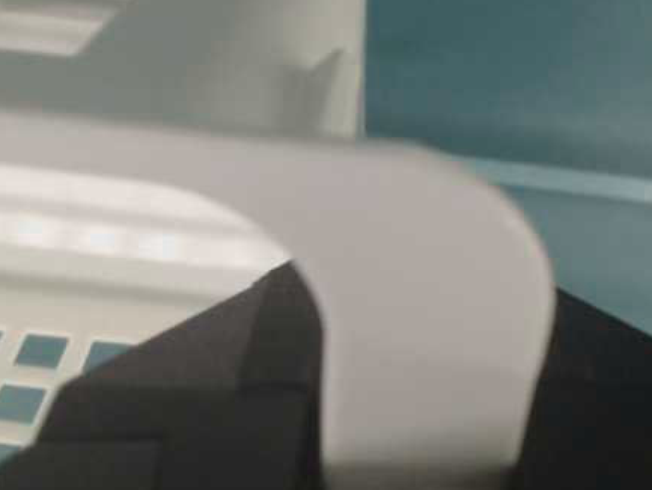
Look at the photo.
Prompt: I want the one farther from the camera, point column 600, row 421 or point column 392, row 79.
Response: point column 392, row 79

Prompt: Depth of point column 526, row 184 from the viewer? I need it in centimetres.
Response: 53.0

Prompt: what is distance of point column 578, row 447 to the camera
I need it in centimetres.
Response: 9.1

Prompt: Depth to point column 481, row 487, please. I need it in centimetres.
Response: 9.2

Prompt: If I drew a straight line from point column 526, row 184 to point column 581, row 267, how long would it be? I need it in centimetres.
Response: 6.2

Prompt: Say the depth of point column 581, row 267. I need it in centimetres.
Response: 55.0

